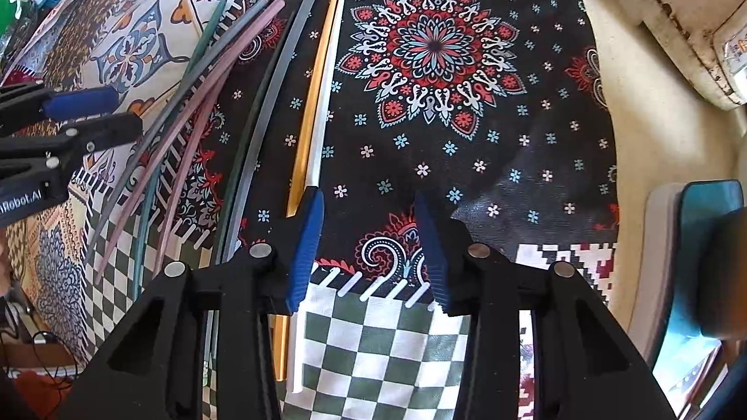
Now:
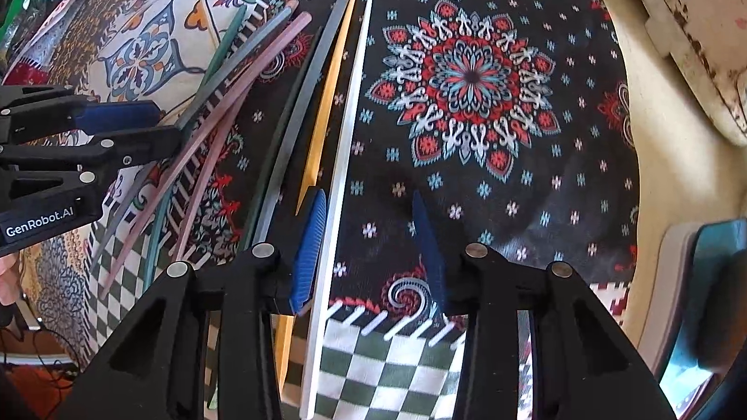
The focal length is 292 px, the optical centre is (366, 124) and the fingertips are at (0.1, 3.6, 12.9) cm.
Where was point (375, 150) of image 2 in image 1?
[344, 116]
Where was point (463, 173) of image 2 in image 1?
[428, 133]
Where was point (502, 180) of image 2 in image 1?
[468, 138]
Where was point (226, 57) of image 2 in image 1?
[209, 45]
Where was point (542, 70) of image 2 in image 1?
[505, 37]
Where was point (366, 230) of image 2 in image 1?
[337, 191]
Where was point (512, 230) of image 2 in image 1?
[481, 186]
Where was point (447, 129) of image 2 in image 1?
[411, 93]
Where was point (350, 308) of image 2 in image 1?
[326, 270]
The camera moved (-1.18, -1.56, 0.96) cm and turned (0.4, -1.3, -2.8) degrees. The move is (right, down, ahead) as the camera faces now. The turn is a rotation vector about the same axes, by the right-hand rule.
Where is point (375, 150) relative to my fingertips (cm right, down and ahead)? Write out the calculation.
Same point in image 1: (344, 116)
Lens distortion: small
Without the rotation = (344, 116) rotated by (-0.4, 1.3, 2.8) degrees = (351, 117)
Disparity in y = 117 - 150 = -33 px
Pixels from centre = 117 - 124 = -7 px
Depth = (focal length * move down - pixels from centre * move ahead) / disparity = (292 * (-1.56) - (-7) * 0.96) / (-33) = (-455.52 - (-6.72)) / (-33) = -448.8 / (-33) = 13.6 cm
Right of the camera = (x - centre x) * depth / focal length = (375 - 366) * 13.6 / 292 = 0.4 cm
Down from the camera = (y - centre y) * depth / focal length = (150 - 124) * 13.6 / 292 = 1.2 cm
From the fingertips = (right, down, depth) - fingertips = (0.4, 1.2, 13.6) - (0.1, 3.6, 12.9) = (0.3, -2.4, 0.7) cm
If I closed now, would that point be between the fingertips? no
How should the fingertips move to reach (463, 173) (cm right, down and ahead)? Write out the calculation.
Same point in image 1: (428, 133)
Lens distortion: small
Without the rotation = (428, 133) rotated by (-0.4, 1.3, 2.8) degrees = (434, 138)
Disparity in y = 138 - 173 = -35 px
Pixels from centre = 138 - 124 = 14 px
Depth = (focal length * move down - pixels from centre * move ahead) / disparity = (292 * (-1.56) - 14 * 0.96) / (-35) = (-455.52 - 13.44) / (-35) = -468.96 / (-35) = 13.4 cm
Right of the camera: about 4.7 cm
Down from the camera: about 2.4 cm
From the fingertips = (right, down, depth) - fingertips = (4.7, 2.4, 13.4) - (0.1, 3.6, 12.9) = (4.6, -1.2, 0.5) cm
If I closed now, would that point be between the fingertips? maybe
